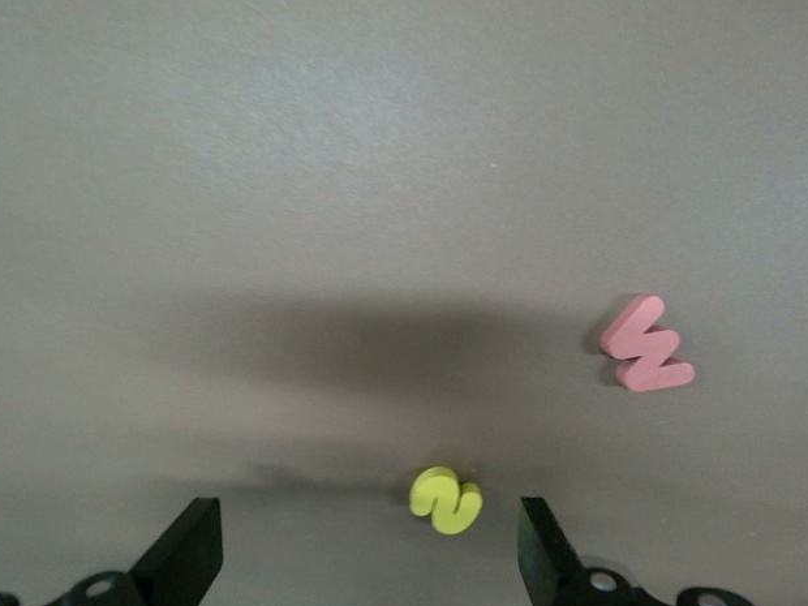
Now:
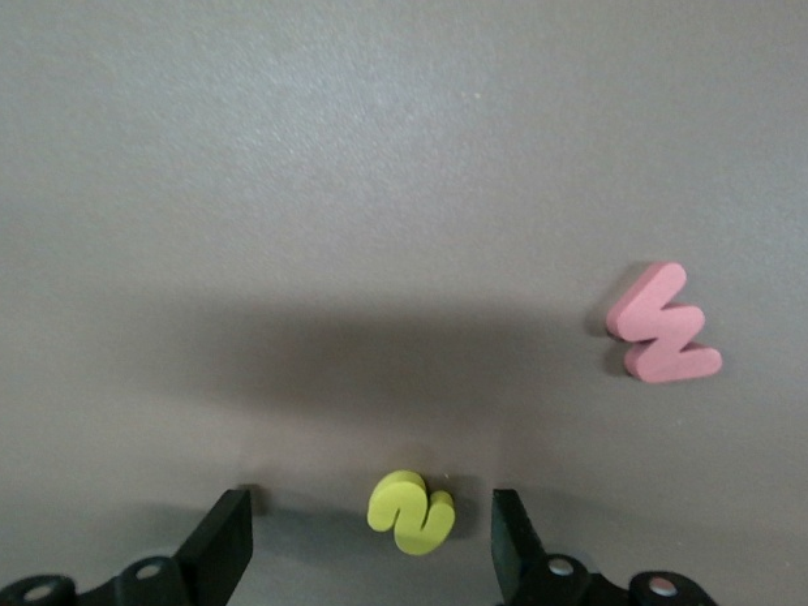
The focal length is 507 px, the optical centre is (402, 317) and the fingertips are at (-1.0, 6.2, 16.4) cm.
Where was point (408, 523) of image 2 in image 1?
[444, 509]
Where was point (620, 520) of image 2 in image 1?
[617, 502]
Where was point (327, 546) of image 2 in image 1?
[363, 520]
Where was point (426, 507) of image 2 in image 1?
[458, 496]
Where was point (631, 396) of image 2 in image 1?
[621, 402]
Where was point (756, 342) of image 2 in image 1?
[723, 355]
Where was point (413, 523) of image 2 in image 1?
[448, 509]
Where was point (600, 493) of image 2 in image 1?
[598, 480]
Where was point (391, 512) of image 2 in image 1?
[429, 501]
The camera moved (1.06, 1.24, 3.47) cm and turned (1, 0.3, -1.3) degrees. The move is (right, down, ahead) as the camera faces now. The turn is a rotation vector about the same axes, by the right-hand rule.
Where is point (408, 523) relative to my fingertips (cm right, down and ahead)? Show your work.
In image 1: (444, 509)
Lens distortion: small
With the camera's turn undone = (444, 509) rotated by (-1, -0.3, 1.3) degrees = (437, 520)
Disparity in x = 437 - 408 = 29 px
Pixels from centre = 437 - 402 = 35 px
Depth = (focal length * move right - pixels from centre * move ahead) / disparity = (507 * 1.06 - 35 * 3.47) / 29 = (537.42 - 121.45) / 29 = 415.97 / 29 = 14.3 cm
Right of the camera = (x - centre x) * depth / focal length = (408 - 402) * 14.3 / 507 = 0.2 cm
Down from the camera = (y - centre y) * depth / focal length = (523 - 317) * 14.3 / 507 = 5.8 cm
From the fingertips = (right, down, depth) - fingertips = (0.2, 5.8, 14.3) - (-1.0, 6.2, 16.4) = (1.2, -0.4, -2.1) cm
Between the fingers? yes
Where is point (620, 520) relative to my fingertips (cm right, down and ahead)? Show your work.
In image 1: (617, 502)
Lens distortion: small
With the camera's turn undone = (617, 502) rotated by (-1, -0.3, 1.3) degrees = (611, 517)
Disparity in x = 611 - 620 = -9 px, too small to triangulate
Estimated depth: about 16.0 cm
Right of the camera: about 7.0 cm
Down from the camera: about 6.5 cm
From the fingertips = (right, down, depth) - fingertips = (7.0, 6.5, 16.0) - (-1.0, 6.2, 16.4) = (8.0, 0.3, -0.4) cm
Between the fingers? no
